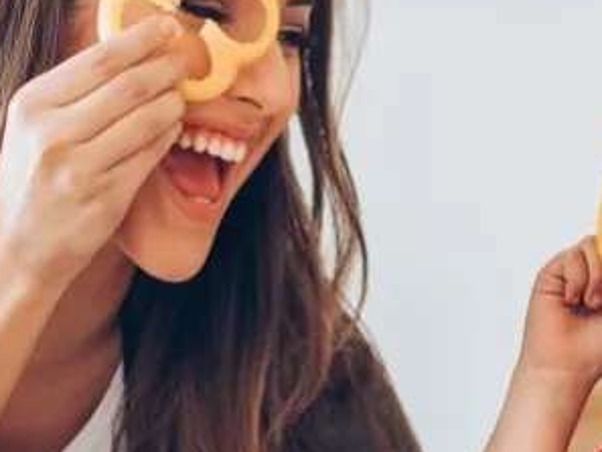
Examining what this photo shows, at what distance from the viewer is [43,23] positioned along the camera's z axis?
1.26 meters

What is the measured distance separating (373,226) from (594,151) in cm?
23

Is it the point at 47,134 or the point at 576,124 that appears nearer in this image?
the point at 47,134

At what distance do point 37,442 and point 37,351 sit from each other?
0.20 ft

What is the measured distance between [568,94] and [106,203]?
1.13 m

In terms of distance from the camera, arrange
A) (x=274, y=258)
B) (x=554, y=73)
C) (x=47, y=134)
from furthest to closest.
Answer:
(x=554, y=73), (x=274, y=258), (x=47, y=134)

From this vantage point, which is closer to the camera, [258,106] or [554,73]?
[258,106]

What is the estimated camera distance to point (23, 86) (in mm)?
1242

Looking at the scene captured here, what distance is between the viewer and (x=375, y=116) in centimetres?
225

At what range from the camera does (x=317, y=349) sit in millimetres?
1468

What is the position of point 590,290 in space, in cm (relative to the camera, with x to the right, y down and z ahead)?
(16, 4, 128)

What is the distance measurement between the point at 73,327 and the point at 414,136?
0.85m

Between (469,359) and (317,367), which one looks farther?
(469,359)

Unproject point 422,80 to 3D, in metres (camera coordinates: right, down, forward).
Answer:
(0.12, -0.14, 2.25)

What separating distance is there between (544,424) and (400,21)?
3.39 ft

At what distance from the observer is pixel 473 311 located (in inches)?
89.1

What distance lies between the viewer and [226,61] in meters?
1.20

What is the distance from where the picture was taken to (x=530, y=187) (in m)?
2.25

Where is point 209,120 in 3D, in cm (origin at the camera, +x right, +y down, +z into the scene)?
(-5, -6, 123)

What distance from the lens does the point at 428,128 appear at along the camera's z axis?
7.40 feet

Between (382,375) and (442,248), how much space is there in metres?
0.75

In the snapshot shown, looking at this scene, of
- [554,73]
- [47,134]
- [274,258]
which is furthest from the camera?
[554,73]

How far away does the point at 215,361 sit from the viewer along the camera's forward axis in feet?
4.81
